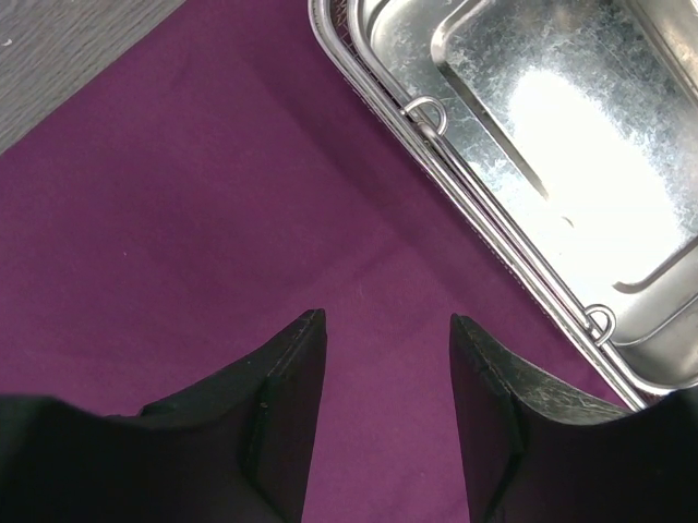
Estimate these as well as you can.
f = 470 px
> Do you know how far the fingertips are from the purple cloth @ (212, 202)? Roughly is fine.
13 cm.
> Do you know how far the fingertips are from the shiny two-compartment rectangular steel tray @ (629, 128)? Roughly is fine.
18 cm.
